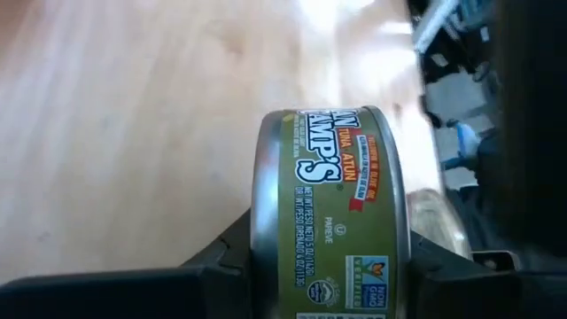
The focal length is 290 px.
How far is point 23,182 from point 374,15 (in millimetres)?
358

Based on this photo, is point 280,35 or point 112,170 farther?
point 280,35

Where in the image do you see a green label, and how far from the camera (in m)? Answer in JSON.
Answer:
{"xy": [327, 196], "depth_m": 0.060}

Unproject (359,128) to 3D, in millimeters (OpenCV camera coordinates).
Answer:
(18, -9, 72)

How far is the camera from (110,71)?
118mm

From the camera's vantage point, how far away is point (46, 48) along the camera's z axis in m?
0.106

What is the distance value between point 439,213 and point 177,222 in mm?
167

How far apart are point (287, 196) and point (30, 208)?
0.284ft

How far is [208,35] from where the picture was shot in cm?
15.9

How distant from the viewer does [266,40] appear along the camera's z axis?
191mm

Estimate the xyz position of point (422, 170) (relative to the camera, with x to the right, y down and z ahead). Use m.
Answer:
(0.145, 0.008, 0.303)

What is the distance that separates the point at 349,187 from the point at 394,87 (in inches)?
11.52

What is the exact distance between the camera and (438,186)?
32.3 cm

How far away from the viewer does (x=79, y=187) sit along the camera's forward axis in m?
0.100

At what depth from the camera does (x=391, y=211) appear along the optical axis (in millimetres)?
59

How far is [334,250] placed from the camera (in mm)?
58

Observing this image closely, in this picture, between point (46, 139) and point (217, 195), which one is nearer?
point (46, 139)

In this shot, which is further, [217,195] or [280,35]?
[280,35]
